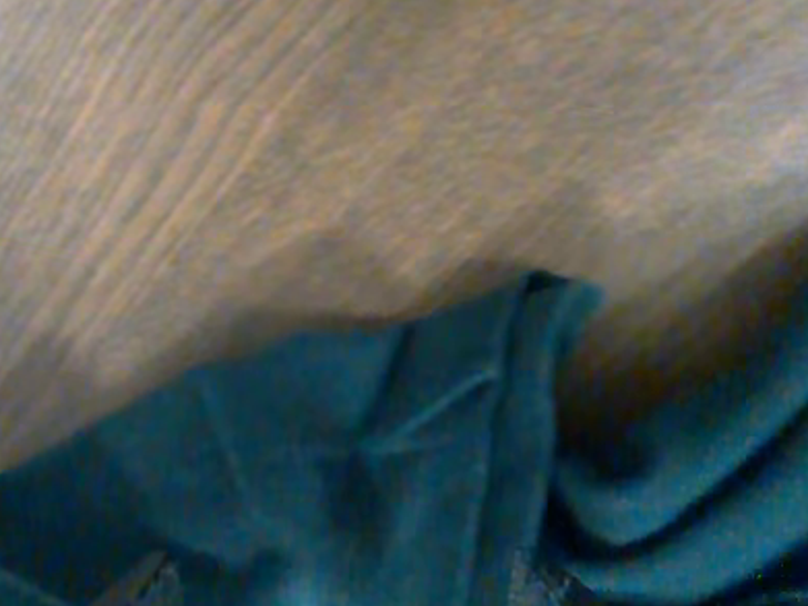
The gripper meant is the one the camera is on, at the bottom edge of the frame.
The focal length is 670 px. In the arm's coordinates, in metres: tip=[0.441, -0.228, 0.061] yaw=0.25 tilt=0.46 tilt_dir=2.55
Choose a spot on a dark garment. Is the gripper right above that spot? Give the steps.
Dark garment: at (342, 470)
Where the gripper would land: (413, 490)
Error right in the image ≈ -0.016 m
Error up in the image ≈ 0.001 m
Image right, in the arm's axes = (cos(yaw), sin(yaw)) = (cos(0.25), sin(0.25)) = (0.969, 0.247)
Image up, in the arm's axes = (-sin(yaw), cos(yaw)) = (-0.247, 0.969)
Move = error right · image right + error up · image up = -0.016 · (0.969, 0.247) + 0.001 · (-0.247, 0.969) = (-0.016, -0.003) m
Goal = tip + move = (0.441, -0.228) + (-0.016, -0.003) = (0.425, -0.231) m
Length of the move = √((-0.016)² + (-0.003)²) = 0.016 m
Lined up (within 0.02 m)? 0.016 < 0.02, so yes
